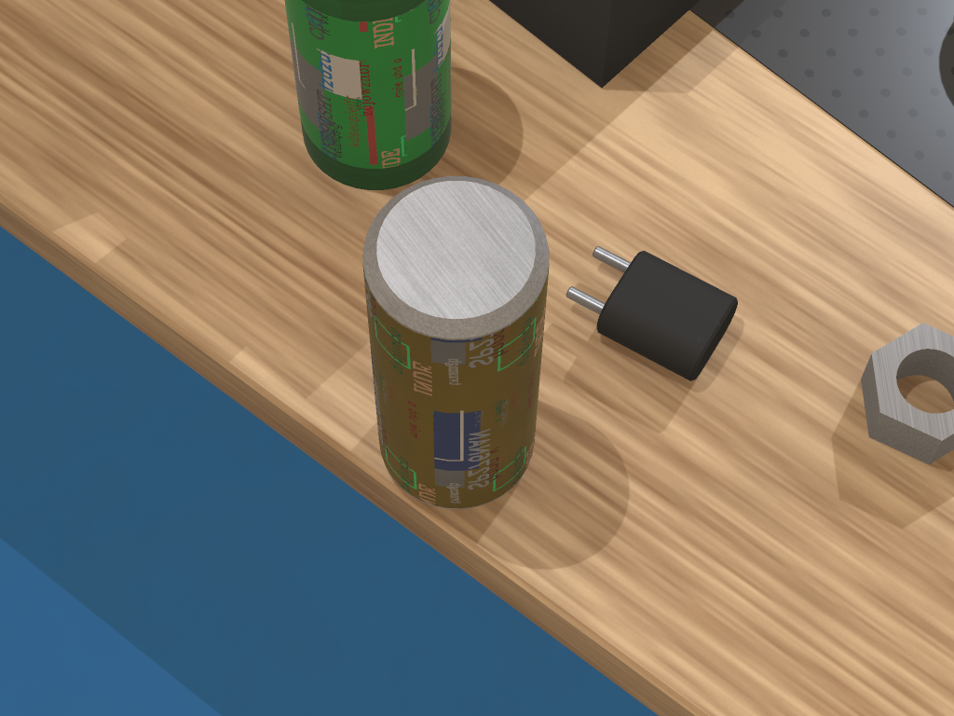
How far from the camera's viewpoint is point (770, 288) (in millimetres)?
699

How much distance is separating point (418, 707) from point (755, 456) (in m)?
0.712

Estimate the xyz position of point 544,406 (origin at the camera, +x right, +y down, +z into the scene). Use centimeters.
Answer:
(2.3, 1.7, 67.7)

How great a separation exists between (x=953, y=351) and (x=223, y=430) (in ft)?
2.760

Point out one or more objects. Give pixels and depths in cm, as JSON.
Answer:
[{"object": "nut", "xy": [893, 409], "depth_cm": 65.5}]

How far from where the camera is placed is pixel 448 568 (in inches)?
54.43

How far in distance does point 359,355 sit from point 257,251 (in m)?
0.056

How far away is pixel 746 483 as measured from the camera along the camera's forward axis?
66.5cm

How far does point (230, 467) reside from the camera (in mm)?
1416

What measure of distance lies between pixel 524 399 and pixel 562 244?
11.7cm

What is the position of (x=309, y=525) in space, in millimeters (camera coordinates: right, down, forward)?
(-120, 120, 1396)

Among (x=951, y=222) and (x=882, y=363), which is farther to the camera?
(x=951, y=222)

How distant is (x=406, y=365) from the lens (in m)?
0.568

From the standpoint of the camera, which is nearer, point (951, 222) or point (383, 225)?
point (383, 225)

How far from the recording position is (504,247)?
55.2 centimetres

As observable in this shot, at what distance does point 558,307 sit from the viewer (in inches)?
27.36

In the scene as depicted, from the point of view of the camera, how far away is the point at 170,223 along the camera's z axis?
70.9 cm

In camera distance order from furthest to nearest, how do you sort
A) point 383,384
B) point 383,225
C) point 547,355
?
1. point 547,355
2. point 383,384
3. point 383,225
